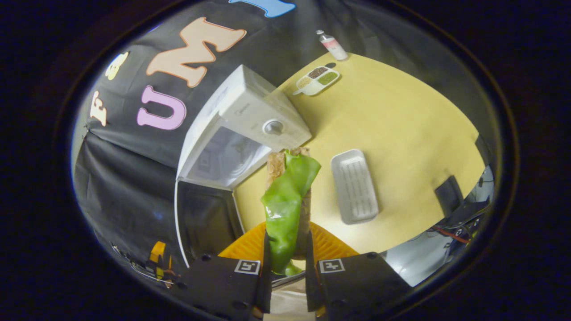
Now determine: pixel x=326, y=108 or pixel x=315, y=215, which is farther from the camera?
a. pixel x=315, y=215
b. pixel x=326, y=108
b
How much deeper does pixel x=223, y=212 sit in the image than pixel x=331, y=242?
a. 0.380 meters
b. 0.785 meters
a
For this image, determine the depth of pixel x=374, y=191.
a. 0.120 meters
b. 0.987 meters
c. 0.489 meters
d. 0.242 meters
d
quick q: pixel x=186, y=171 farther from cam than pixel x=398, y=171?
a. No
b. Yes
b
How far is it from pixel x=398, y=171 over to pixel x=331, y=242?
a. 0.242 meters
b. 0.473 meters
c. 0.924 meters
a
